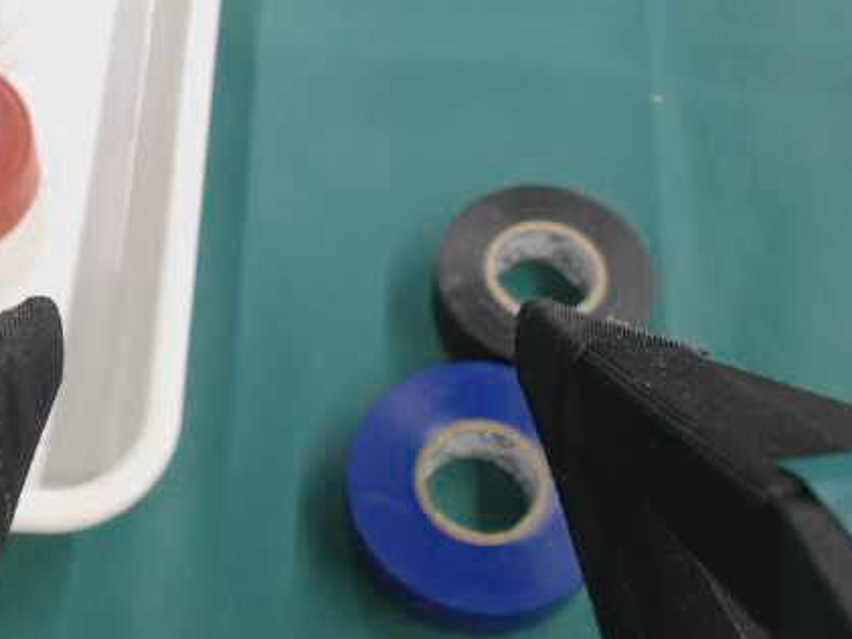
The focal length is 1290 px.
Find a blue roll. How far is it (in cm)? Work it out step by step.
Position in the image: (466, 579)
Edges: (412, 379), (493, 629)
Size in pixels = √((493 - 412)² + (629 - 379)²) = 263 px
True size ≈ 7.4 cm
Depth = focal length × true size / size in pixels = 1290 × 7.4 / 263 = 36.3 cm
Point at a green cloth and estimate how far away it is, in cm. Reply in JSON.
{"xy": [664, 9], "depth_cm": 48.4}
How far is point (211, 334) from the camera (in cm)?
40.4
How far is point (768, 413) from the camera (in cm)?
11.4
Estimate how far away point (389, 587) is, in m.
0.352
